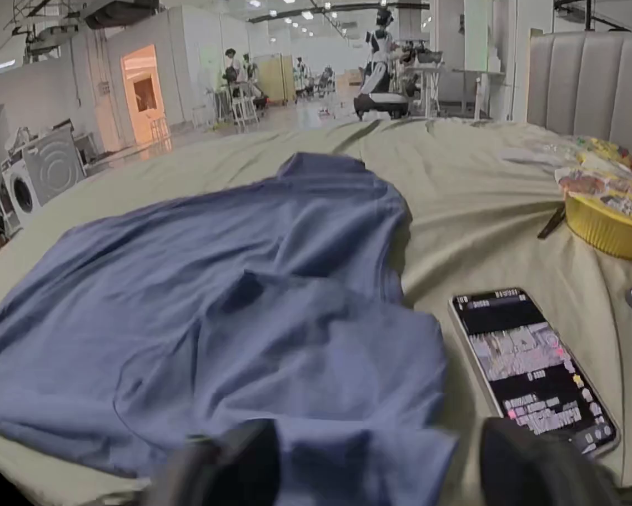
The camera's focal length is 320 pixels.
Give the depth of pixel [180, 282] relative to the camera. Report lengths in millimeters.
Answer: 316 millimetres
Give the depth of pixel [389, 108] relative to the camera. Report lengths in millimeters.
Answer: 3690 millimetres
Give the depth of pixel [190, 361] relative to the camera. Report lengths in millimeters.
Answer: 211 millimetres
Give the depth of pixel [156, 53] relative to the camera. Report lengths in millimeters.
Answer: 5574 millimetres
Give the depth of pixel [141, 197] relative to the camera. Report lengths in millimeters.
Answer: 631 millimetres
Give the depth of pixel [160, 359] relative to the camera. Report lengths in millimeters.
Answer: 217 millimetres
